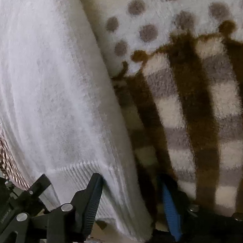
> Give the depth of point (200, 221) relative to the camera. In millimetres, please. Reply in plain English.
The depth of point (200, 221) is 62 mm.
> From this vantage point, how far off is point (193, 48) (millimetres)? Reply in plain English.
Point (193, 48) appears at a camera distance of 71 mm.
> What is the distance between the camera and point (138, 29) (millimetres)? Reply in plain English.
The camera is separated from point (138, 29) by 84 mm.
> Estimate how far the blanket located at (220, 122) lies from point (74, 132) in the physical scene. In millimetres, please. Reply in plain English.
A string stretched from point (74, 132) to the blanket located at (220, 122) would measure 116 mm.
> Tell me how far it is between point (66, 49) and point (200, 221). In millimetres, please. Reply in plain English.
The Euclidean distance from point (66, 49) to point (200, 221) measures 140 mm.
